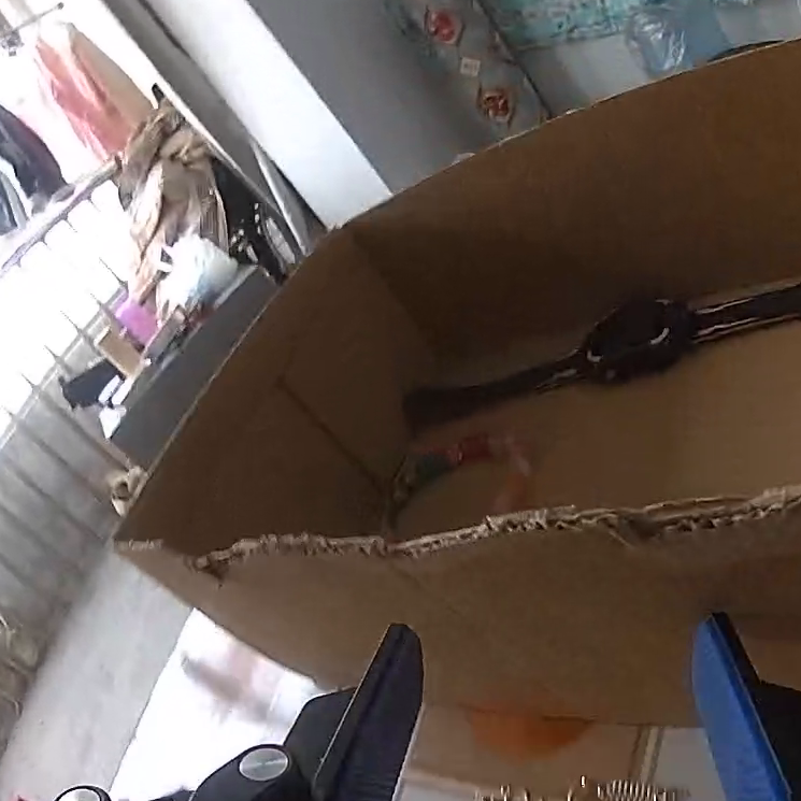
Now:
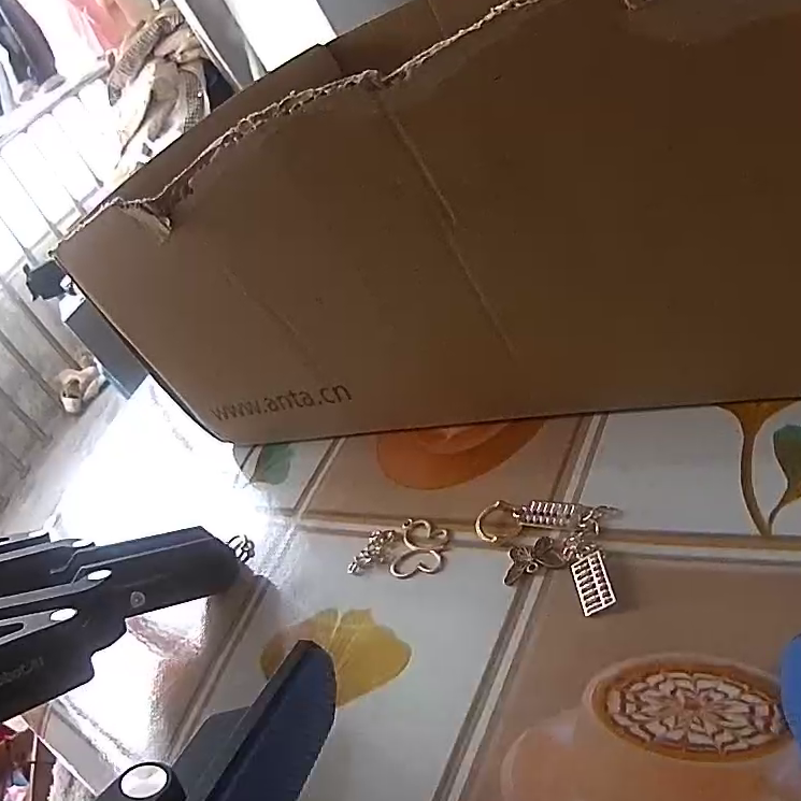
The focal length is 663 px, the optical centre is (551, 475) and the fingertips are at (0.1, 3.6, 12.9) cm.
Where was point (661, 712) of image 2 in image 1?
out of view
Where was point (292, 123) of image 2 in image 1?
[315, 561]
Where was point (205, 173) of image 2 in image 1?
[242, 563]
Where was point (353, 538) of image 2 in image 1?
[458, 798]
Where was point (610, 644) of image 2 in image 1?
out of view
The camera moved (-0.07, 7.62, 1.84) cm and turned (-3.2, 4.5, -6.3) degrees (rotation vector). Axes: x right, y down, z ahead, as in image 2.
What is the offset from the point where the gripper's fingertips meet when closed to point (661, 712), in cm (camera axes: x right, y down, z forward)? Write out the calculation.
In image 1: out of view, so can't triangulate
Estimated depth ≈ 12.4 cm
Right of the camera ≈ 2.2 cm
Down from the camera ≈ 4.7 cm
From the fingertips = (right, down, depth) - fingertips = (2.2, 4.7, 12.4) - (0.1, 3.6, 12.9) = (2.1, 1.1, -0.5) cm
Between the fingers? maybe
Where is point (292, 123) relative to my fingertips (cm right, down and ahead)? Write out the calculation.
In image 1: (315, 561)
Lens distortion: too large to triangulate
Estimated depth ≈ 12.4 cm
Right of the camera ≈ -5.7 cm
Down from the camera ≈ -7.8 cm
From the fingertips = (right, down, depth) - fingertips = (-5.7, -7.8, 12.4) - (0.1, 3.6, 12.9) = (-5.8, -11.4, -0.5) cm
Between the fingers? no
